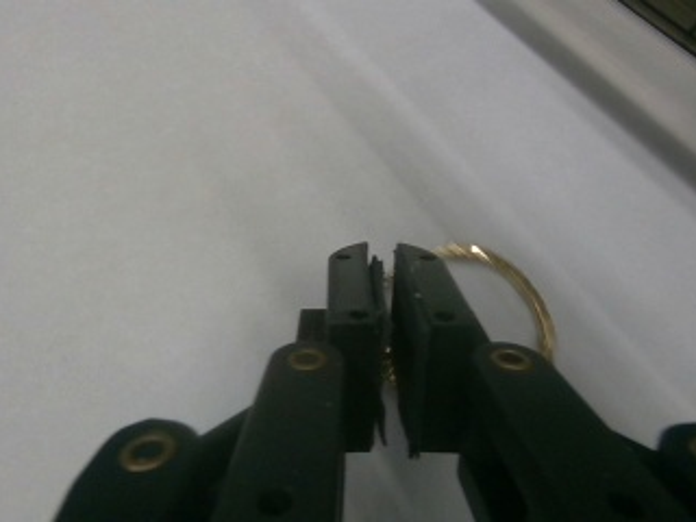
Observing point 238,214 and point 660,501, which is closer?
point 660,501

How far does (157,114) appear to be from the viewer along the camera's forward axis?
5.43 inches

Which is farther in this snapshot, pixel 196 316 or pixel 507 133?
pixel 507 133

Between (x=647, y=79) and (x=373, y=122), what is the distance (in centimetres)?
9.1

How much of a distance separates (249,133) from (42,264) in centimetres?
6.4

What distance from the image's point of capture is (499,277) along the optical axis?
12.0 centimetres

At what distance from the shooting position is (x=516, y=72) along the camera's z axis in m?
0.152

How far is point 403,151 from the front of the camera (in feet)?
0.447

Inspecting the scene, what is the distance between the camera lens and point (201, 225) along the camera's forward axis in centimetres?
12.3

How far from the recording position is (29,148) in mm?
131

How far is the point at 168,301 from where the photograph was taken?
0.113 m

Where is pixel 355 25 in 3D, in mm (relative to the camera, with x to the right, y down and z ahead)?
(3, -79, 158)

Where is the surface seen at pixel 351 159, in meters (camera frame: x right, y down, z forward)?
(0.001, -0.029, 0.134)

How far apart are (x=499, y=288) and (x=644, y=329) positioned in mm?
36

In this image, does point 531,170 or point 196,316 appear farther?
point 531,170

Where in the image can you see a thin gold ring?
(529, 296)

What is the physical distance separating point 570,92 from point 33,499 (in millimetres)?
177

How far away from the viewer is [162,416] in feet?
0.334
